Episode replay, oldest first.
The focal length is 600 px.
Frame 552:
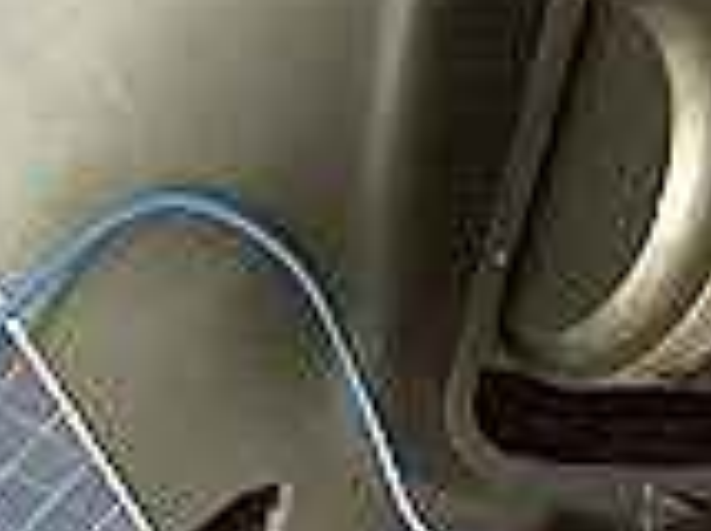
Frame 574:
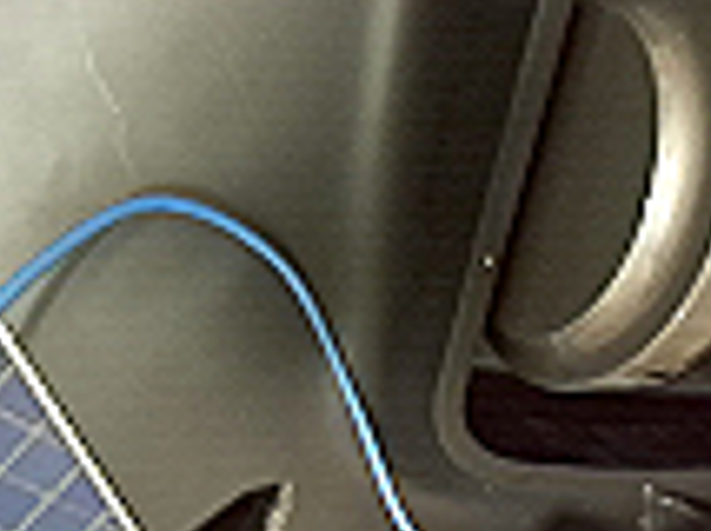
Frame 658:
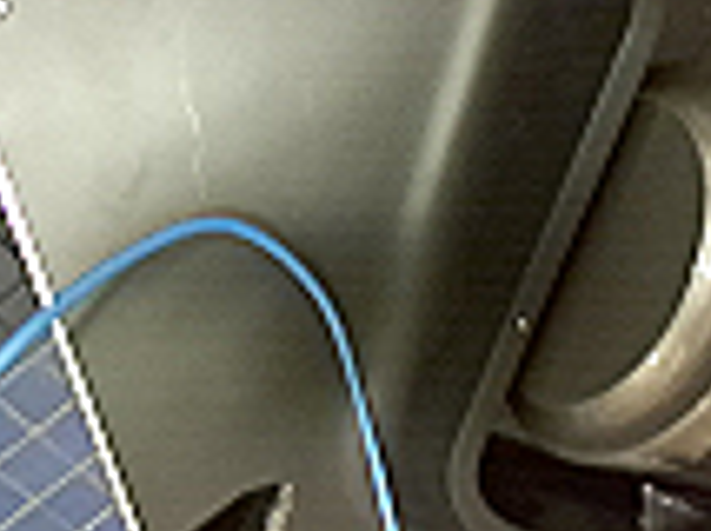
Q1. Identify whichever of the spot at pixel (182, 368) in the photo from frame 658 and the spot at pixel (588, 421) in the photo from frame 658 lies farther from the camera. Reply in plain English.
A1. The spot at pixel (182, 368) in the photo from frame 658 sits farther back.

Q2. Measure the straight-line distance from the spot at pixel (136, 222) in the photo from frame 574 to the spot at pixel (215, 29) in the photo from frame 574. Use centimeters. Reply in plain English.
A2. It's about 6.3 cm.

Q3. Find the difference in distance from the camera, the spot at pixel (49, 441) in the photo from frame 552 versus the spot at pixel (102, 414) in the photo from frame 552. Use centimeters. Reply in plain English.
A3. The gap is 33.8 cm.

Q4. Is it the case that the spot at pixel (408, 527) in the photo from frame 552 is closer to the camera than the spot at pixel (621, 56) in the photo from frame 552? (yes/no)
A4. no

